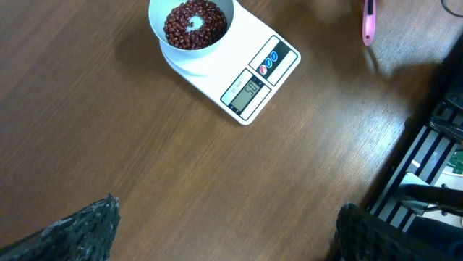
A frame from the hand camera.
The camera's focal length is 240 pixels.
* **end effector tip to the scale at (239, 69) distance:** 31.2 cm.
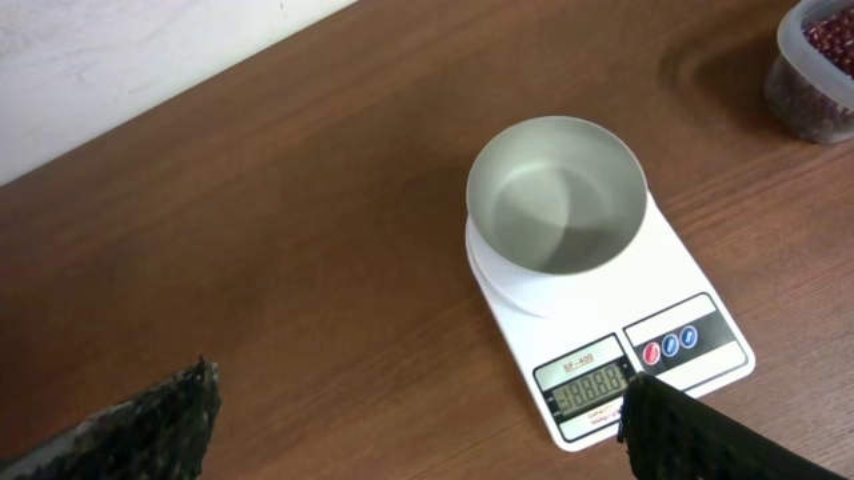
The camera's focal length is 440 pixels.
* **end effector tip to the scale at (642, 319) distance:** 27.4 cm.
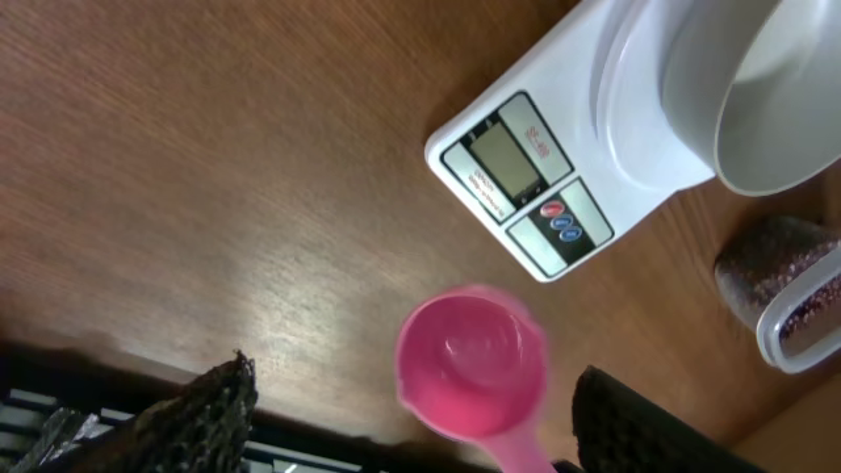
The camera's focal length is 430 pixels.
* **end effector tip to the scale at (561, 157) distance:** 19.0 cm.
